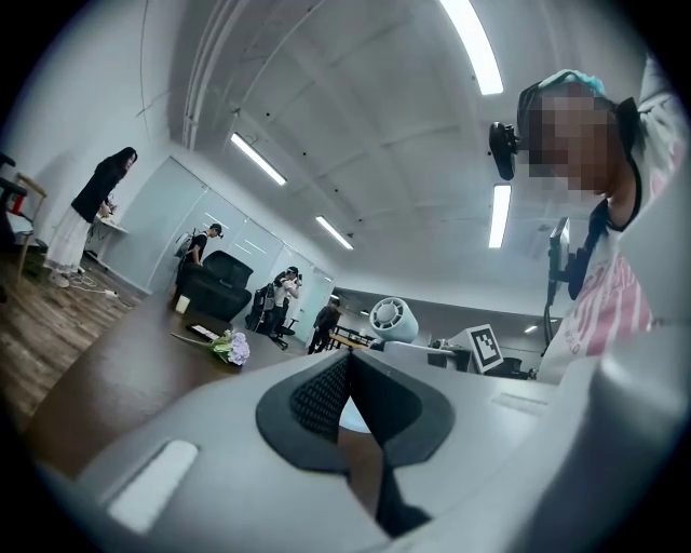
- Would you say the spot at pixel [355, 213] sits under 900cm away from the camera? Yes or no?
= yes
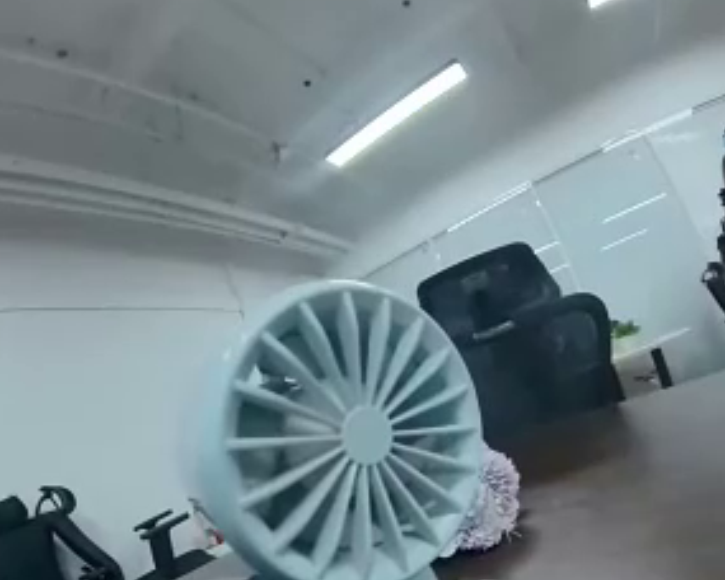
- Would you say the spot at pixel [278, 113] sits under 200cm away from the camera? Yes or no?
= no
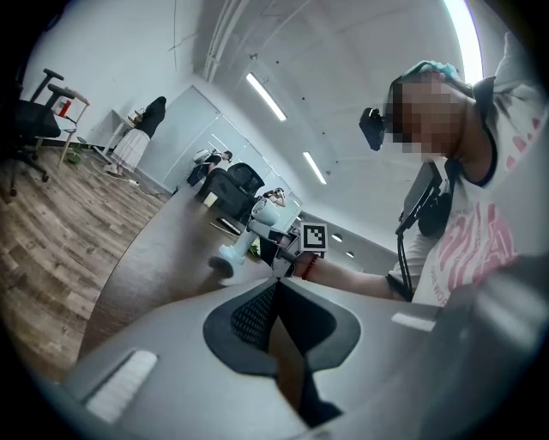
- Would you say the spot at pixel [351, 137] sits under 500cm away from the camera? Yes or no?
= yes
